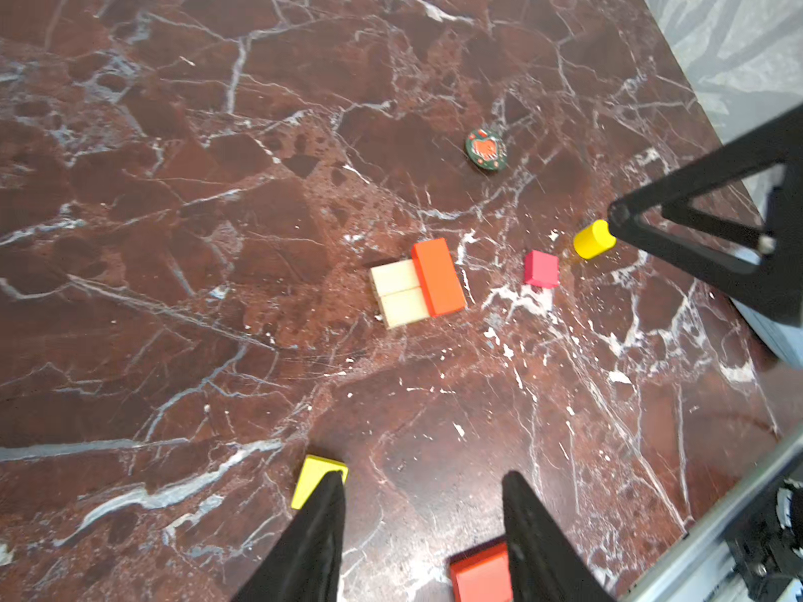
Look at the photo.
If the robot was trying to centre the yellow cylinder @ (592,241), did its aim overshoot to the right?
No
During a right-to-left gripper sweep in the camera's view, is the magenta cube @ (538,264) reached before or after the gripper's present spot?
Before
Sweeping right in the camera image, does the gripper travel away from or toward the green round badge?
Toward
